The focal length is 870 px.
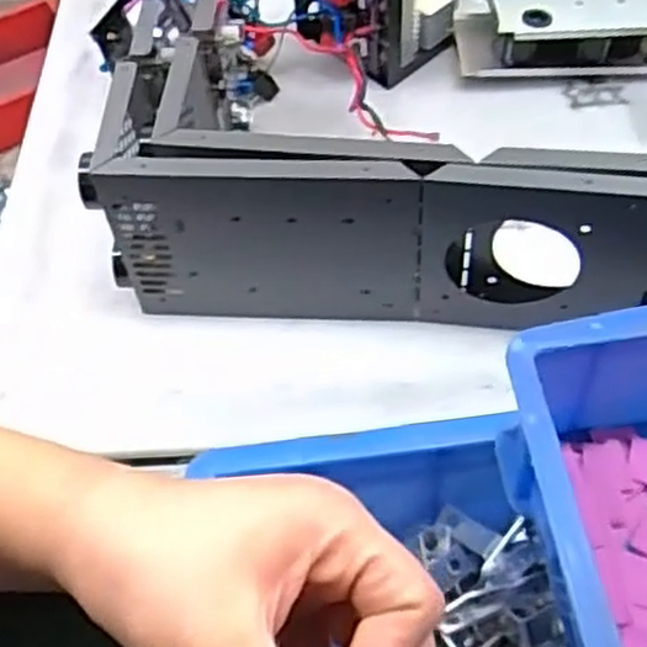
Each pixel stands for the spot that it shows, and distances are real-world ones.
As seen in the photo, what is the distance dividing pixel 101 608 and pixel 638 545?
0.246m

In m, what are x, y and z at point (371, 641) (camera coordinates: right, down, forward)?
(0.013, 0.088, 0.244)

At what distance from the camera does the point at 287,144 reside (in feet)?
1.793

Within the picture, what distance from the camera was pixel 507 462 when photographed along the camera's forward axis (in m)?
0.420

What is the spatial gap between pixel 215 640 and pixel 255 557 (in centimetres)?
2.4

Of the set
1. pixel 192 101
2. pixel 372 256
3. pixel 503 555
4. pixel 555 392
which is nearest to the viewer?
pixel 555 392

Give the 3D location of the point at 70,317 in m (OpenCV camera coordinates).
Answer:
(-0.194, -0.005, 0.678)

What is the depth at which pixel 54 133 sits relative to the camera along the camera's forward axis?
0.821 m

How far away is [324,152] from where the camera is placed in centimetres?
54.2

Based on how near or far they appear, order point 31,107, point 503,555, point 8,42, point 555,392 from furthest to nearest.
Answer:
point 8,42 > point 31,107 > point 503,555 > point 555,392

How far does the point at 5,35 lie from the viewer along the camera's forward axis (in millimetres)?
921

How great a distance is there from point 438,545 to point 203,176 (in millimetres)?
258

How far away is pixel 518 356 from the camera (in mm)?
359

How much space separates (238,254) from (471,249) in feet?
0.529

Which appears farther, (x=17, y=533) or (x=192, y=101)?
(x=192, y=101)

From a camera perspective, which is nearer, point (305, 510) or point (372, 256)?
point (305, 510)

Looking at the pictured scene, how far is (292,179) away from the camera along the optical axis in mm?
534

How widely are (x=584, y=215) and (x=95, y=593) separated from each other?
384 mm

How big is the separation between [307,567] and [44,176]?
620mm

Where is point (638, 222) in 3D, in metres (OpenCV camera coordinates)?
(0.192, -0.061, 0.523)

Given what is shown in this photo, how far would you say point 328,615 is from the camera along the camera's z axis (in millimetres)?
279

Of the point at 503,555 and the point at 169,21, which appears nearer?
the point at 503,555

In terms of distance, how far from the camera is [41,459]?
0.913 feet
